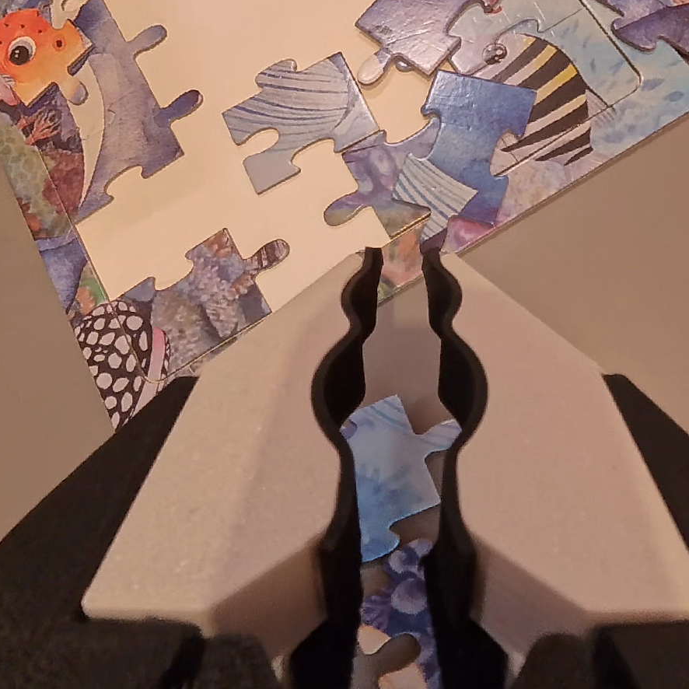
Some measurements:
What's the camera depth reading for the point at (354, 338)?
The depth is 10.3 centimeters.
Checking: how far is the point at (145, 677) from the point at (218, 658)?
approx 0.7 centimeters
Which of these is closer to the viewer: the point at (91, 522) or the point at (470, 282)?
the point at (91, 522)
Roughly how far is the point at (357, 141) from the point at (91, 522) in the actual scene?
About 16.3 centimeters apart.
